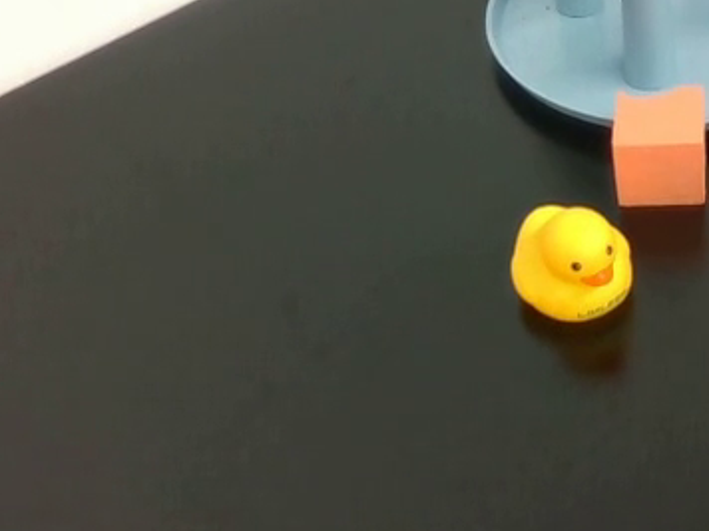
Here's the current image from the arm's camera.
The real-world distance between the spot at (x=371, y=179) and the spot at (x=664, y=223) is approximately 14.3 centimeters.
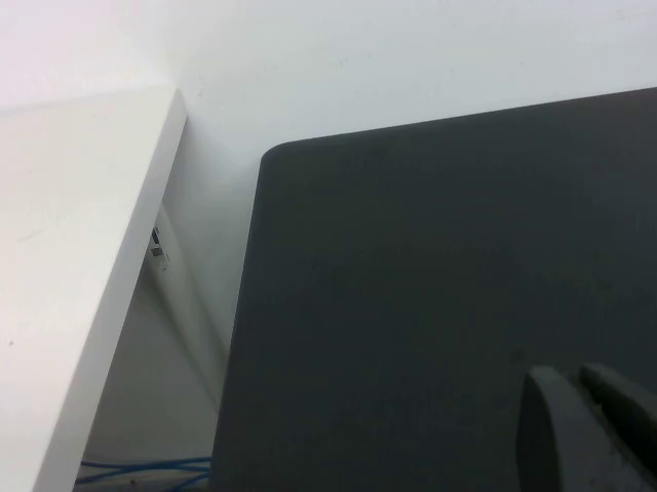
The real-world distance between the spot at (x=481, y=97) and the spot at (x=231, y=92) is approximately 27.7 centimeters.
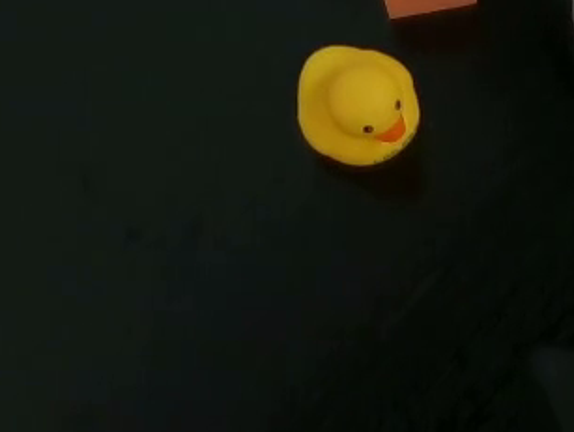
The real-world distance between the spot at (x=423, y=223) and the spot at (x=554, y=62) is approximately 8.9 centimeters.
